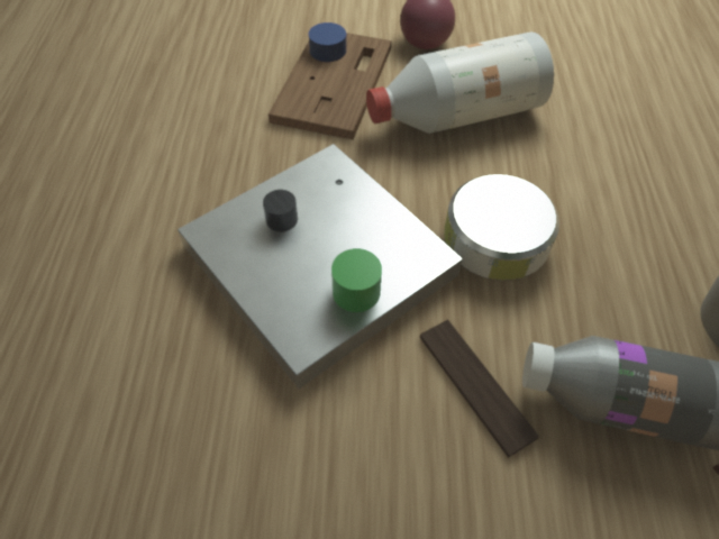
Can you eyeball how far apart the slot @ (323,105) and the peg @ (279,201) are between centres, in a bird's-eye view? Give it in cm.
15.1 centimetres
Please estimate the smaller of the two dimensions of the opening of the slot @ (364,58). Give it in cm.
1.2 centimetres
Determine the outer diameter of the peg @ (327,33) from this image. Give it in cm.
3.8 centimetres
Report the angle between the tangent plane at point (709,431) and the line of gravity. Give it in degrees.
24 degrees
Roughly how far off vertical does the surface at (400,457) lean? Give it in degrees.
90 degrees
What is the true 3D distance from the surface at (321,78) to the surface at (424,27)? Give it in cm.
11.3 centimetres
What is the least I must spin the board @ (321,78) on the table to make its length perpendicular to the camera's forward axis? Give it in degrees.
74 degrees
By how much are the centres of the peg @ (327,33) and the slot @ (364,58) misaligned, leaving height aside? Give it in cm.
3.9 centimetres
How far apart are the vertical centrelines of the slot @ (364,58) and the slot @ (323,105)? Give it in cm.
8.1 centimetres
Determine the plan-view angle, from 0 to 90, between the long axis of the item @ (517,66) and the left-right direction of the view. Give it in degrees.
19 degrees
